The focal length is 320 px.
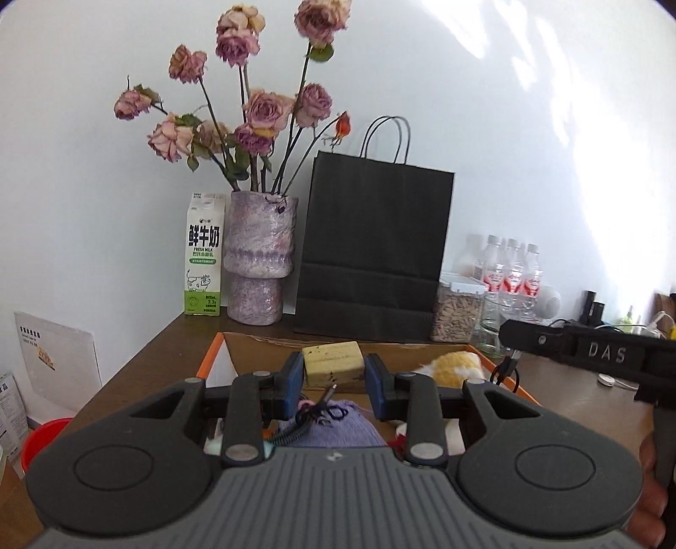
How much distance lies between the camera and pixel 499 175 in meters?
0.63

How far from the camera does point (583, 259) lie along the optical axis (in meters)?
0.69

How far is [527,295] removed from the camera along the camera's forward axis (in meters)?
0.65

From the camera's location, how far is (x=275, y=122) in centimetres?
41.6

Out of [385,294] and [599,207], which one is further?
[599,207]

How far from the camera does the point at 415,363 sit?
0.39m

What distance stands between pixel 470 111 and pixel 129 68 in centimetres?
82.9

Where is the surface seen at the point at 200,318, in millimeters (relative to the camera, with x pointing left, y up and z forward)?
(259, -69, 565)

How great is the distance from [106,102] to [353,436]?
0.88 metres

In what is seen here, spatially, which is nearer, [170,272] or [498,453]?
[498,453]

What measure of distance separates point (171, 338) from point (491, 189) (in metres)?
0.72

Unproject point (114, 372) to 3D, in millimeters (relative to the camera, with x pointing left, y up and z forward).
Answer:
(624, -255, 707)

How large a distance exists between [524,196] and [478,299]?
0.30 meters

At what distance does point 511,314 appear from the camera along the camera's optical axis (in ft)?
1.95

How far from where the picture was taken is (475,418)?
0.07 m

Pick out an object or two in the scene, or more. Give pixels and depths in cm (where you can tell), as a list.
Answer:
- yellow-and-white plush toy (454, 365): 29.2 cm
- red-and-orange cardboard box (209, 354): 29.8 cm
- pale yellow rectangular block (333, 362)
- lilac knitted cloth (338, 426): 27.2 cm
- dark coiled cable (311, 416)

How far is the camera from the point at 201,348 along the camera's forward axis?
1.496ft

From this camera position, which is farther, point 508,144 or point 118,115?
point 508,144
